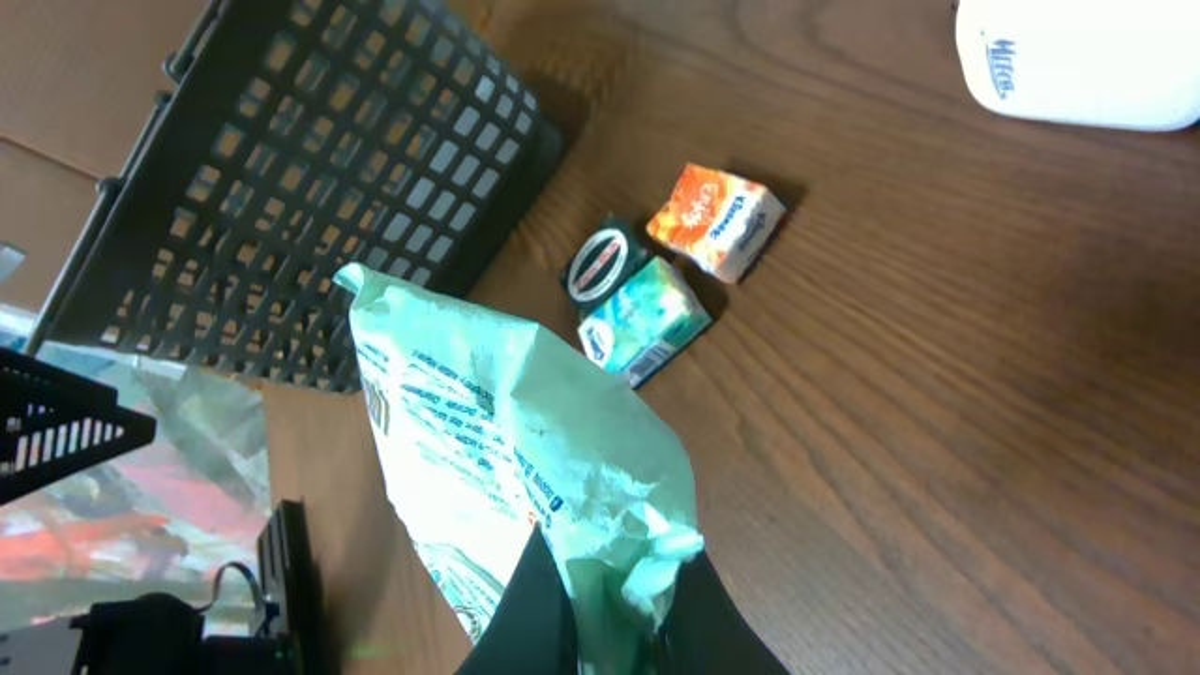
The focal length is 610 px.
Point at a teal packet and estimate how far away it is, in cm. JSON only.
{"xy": [644, 325], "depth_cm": 36.0}
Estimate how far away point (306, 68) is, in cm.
40.7
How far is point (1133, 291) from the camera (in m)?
0.223
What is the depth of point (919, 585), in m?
0.236
